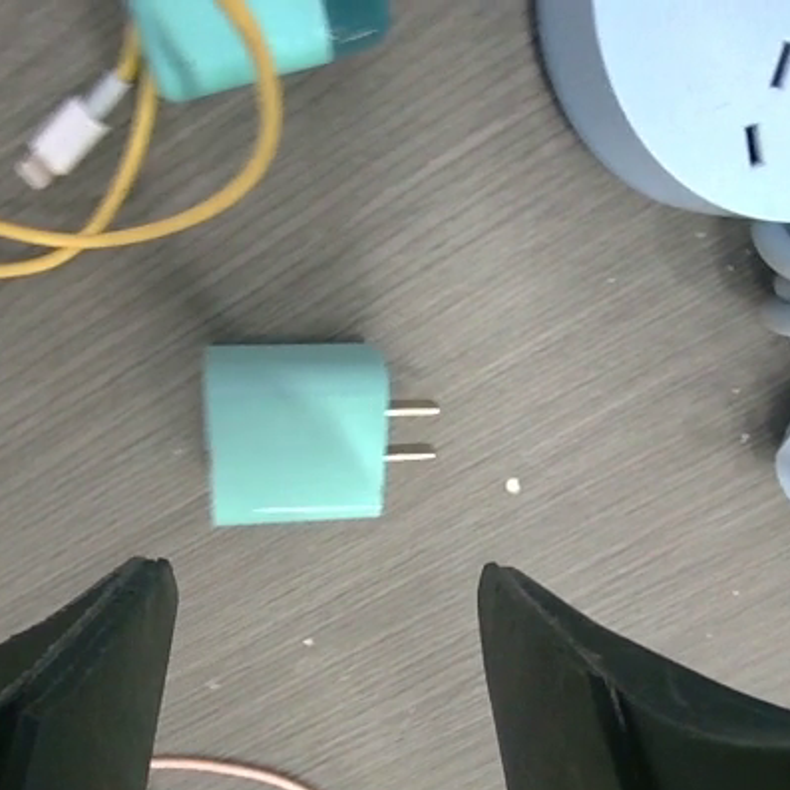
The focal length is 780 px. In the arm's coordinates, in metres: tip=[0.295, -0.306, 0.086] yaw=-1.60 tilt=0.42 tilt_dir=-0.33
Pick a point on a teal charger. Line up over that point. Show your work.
Teal charger: at (297, 416)
Where the gripper would land: (302, 479)
Gap right in the image ≈ -0.001 m
Gap up in the image ≈ 0.016 m
Image right, in the arm's axes = (cos(yaw), sin(yaw)) = (cos(-1.60), sin(-1.60)) = (-0.029, -1.000)
Image up, in the arm's axes = (-sin(yaw), cos(yaw)) = (1.000, -0.029)
Move = gap right × image right + gap up × image up = -0.001 × (-0.029, -1.000) + 0.016 × (1.000, -0.029) = (0.016, 0.001) m
Goal = tip + move = (0.295, -0.306) + (0.016, 0.001) = (0.311, -0.305) m
Length of the move = √(0.016² + 0.001²) = 0.016 m
Lined up before moving (within 0.02 m)? 0.016 < 0.02, so yes
